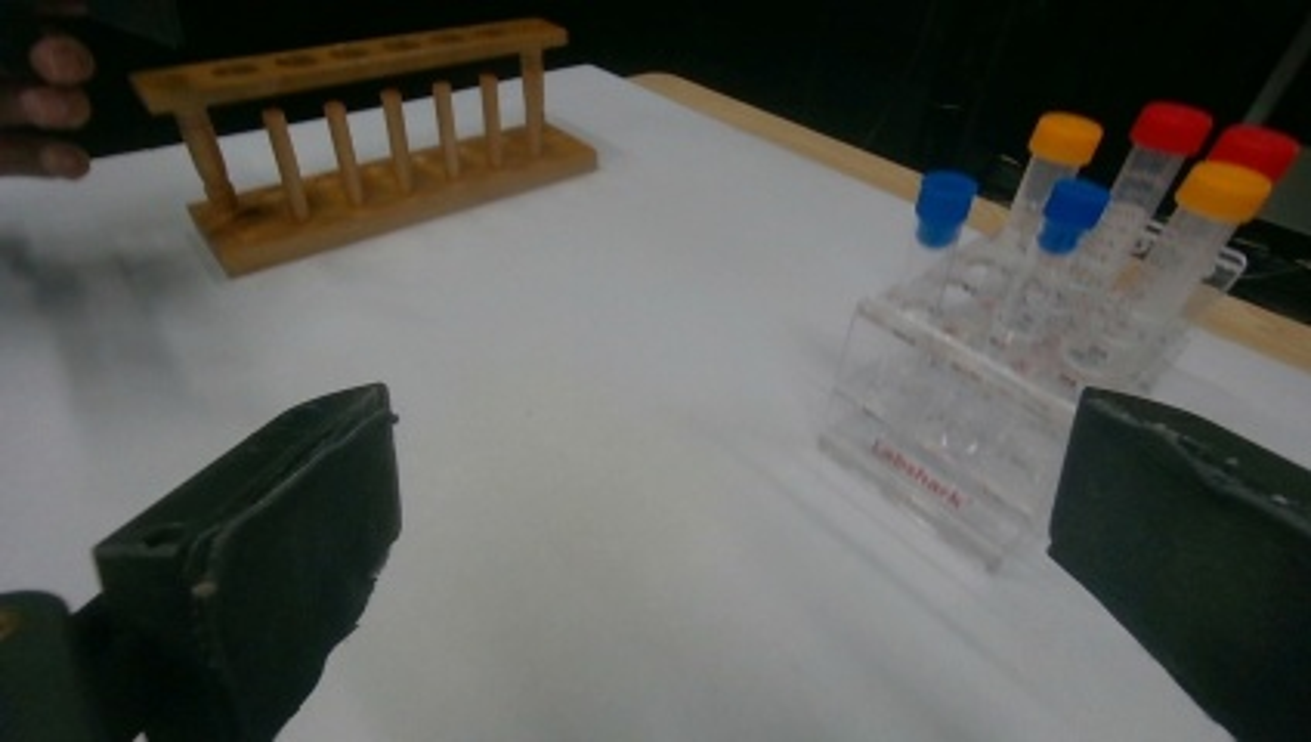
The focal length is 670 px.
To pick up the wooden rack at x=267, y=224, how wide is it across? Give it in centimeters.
Roughly 11cm.
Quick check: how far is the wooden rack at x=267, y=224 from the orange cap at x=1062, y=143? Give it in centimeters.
Roughly 38cm.
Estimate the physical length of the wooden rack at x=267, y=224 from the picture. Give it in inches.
Roughly 8in.
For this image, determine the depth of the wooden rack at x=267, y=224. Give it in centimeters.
Roughly 36cm.
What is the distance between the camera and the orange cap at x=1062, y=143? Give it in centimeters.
Roughly 23cm.
